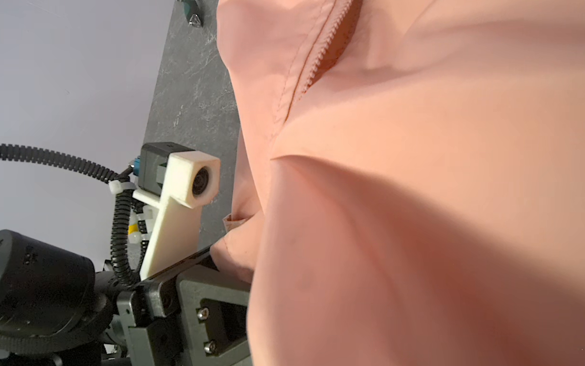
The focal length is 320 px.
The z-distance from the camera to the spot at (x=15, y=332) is 19.7 centimetres.
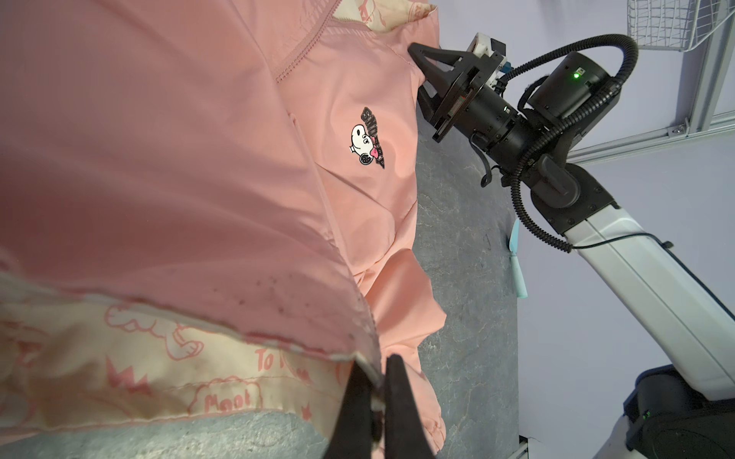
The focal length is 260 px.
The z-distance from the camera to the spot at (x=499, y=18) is 48.3 centimetres.
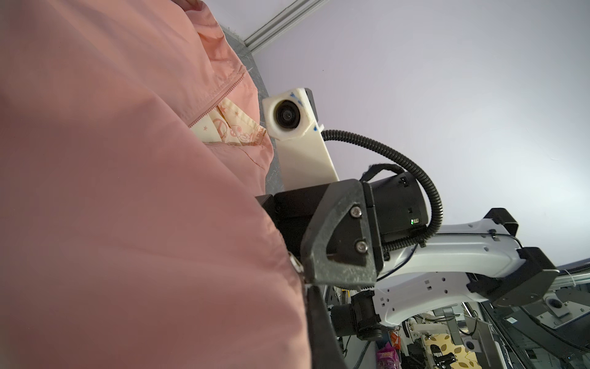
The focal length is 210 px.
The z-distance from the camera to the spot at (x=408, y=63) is 61.9 centimetres.
